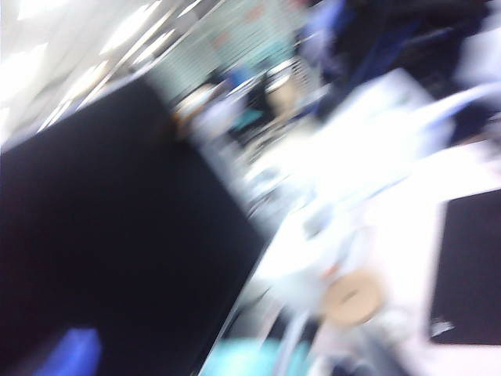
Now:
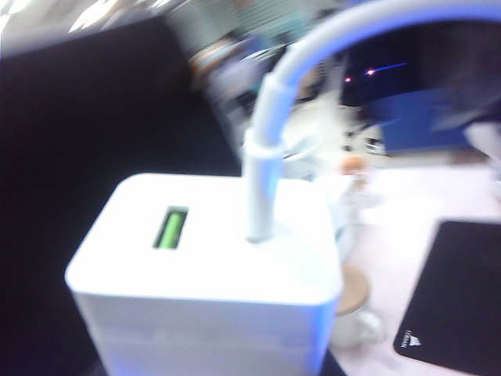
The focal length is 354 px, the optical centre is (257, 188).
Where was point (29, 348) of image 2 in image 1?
out of view
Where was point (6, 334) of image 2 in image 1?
out of view
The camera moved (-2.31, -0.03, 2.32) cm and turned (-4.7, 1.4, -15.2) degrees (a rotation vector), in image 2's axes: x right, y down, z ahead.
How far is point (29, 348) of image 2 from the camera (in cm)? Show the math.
Match in image 1: out of view, so can't triangulate
Estimated depth ≈ 29.1 cm
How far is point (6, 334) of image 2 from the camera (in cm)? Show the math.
Match in image 1: out of view, so can't triangulate
Estimated depth ≈ 27.8 cm
